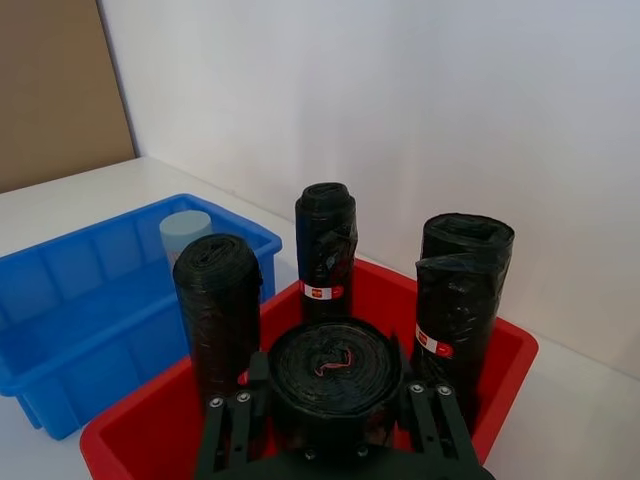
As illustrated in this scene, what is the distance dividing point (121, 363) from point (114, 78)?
0.64 meters

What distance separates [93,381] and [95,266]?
0.17 metres

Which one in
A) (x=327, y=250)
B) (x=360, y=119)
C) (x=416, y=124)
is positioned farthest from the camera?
(x=360, y=119)

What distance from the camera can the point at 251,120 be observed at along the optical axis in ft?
1.75

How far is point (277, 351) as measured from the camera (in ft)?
0.46

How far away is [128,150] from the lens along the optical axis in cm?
80.1

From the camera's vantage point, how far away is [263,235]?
1.267 feet

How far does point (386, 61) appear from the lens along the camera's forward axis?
14.48 inches

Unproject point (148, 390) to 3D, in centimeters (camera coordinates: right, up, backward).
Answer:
(-10.1, -9.0, -23.4)

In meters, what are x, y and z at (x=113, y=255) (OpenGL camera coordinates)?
(-0.224, -0.016, -0.428)

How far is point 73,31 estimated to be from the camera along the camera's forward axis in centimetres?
65.8

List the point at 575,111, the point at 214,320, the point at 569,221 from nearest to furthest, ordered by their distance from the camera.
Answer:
1. the point at 214,320
2. the point at 575,111
3. the point at 569,221

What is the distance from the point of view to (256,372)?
0.14 meters

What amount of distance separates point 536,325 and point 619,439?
0.11 m

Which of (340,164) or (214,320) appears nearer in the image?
(214,320)

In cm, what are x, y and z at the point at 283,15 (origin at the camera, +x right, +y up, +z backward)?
(-3.8, 24.6, -42.7)

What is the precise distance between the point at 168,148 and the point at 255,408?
0.69 metres

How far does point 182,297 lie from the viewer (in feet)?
0.63

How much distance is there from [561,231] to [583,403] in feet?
0.45

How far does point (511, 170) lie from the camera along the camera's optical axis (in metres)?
0.33

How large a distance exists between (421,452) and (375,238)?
357 mm

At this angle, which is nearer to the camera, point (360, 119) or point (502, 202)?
point (502, 202)

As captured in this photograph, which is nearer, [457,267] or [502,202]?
[457,267]
